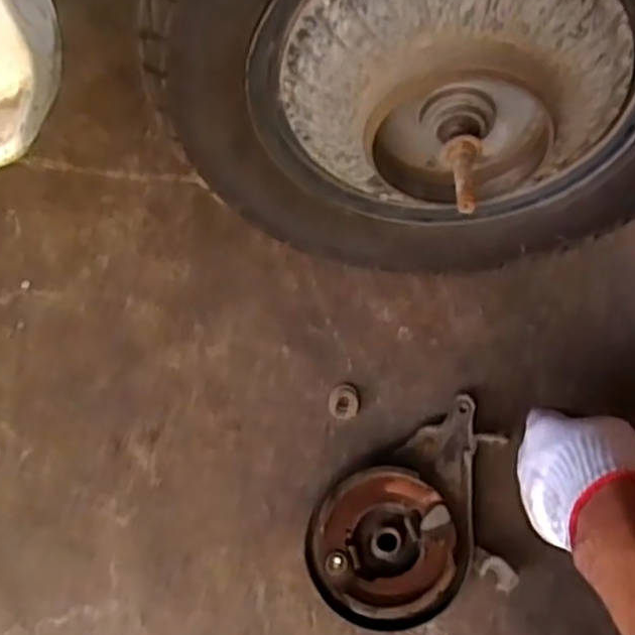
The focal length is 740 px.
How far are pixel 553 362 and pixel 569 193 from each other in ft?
0.49

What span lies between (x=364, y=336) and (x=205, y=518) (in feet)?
0.65

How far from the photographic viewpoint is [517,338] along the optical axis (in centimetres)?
64.0

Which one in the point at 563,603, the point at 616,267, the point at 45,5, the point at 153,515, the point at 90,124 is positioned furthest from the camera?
the point at 90,124

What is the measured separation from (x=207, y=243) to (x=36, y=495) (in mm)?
260

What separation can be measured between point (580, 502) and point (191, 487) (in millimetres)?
311

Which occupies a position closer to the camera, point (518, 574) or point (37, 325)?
point (518, 574)

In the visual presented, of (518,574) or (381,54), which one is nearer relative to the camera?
(381,54)

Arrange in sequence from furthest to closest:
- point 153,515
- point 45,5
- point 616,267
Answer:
point 616,267
point 153,515
point 45,5

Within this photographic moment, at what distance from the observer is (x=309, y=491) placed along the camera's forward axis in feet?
1.94

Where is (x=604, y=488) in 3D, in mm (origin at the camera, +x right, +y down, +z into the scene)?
(161, 96, 404)

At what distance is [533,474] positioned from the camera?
470 millimetres

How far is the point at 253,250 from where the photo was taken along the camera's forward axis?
69.6 cm

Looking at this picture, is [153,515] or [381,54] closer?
[381,54]

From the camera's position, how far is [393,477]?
56.8cm

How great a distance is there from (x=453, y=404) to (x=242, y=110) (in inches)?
11.52

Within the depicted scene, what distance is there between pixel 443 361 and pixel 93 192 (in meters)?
0.38

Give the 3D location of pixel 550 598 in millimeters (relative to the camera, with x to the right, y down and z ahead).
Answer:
(176, 211, 545)

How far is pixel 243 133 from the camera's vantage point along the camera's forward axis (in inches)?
19.90

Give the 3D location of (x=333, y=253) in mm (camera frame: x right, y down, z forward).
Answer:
(15, -53, 616)

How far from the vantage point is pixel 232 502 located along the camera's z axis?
592 mm

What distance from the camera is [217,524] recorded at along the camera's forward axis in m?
0.59

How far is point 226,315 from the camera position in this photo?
0.67 metres
